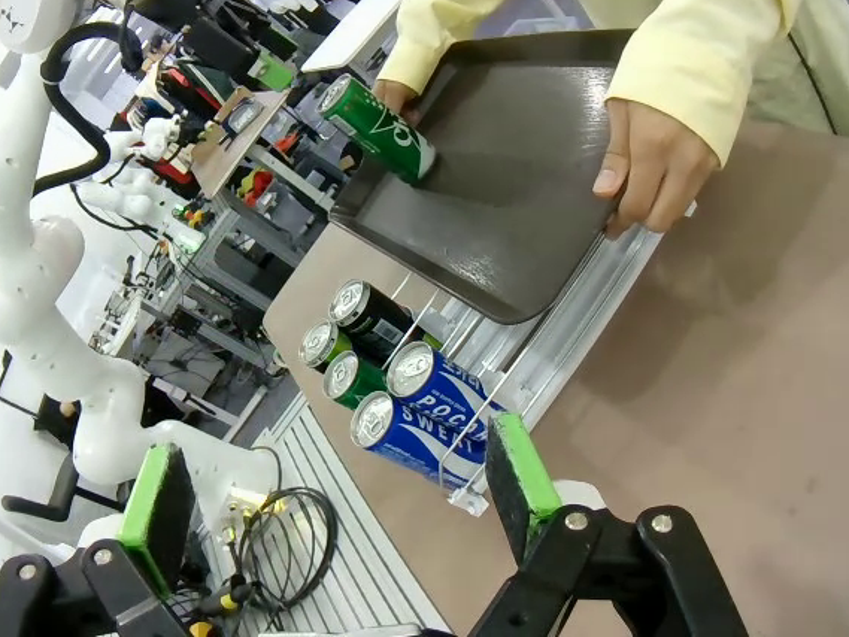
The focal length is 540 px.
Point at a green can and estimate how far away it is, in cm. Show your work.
Pixel: (352, 376)
Endpoints: (341, 403), (367, 362)
Size in the image = sqrt((367 - 341)**2 + (403 - 362)**2) = 49 px
True size ~ 4.7 cm
Distance from the camera = focal length * true size / size in the image = 540 * 4.7 / 49 = 51.8 cm
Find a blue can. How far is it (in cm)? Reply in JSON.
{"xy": [428, 384], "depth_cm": 43.4}
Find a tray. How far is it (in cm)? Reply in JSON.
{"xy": [505, 218], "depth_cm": 46.9}
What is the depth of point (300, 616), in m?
0.771
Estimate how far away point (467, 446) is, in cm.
46.9
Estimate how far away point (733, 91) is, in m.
0.296
